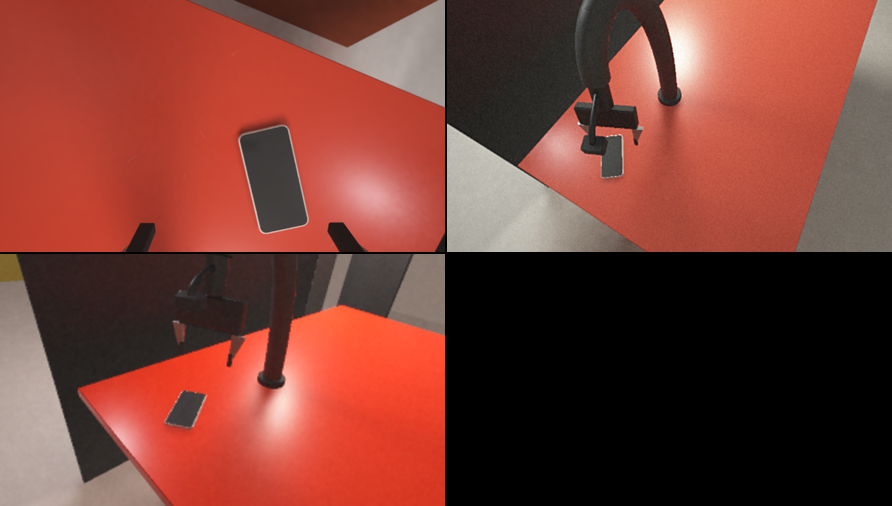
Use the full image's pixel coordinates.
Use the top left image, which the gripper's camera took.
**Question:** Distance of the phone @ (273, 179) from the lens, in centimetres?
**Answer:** 30.8 cm

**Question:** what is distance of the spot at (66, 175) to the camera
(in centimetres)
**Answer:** 32.6 cm

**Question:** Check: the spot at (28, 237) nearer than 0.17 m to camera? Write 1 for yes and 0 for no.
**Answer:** 0

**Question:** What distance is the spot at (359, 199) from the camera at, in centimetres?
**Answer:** 31.5 cm

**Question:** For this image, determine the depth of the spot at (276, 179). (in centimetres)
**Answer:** 30.8 cm

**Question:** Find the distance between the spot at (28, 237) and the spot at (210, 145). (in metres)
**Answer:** 0.318 m

